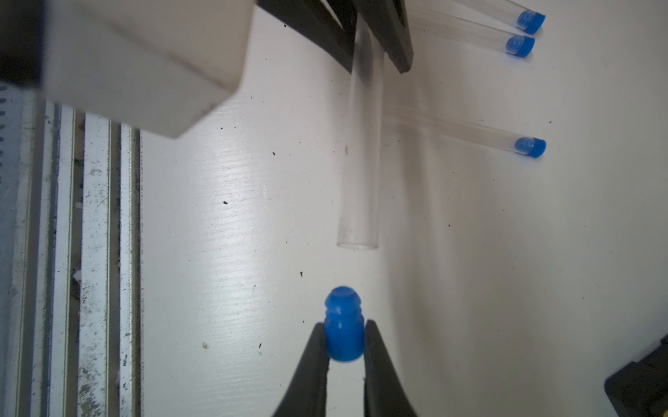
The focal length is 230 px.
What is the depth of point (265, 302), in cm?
19.8
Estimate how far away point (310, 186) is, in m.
0.214
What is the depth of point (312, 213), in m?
0.210
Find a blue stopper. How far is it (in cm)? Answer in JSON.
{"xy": [342, 306], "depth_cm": 8.9}
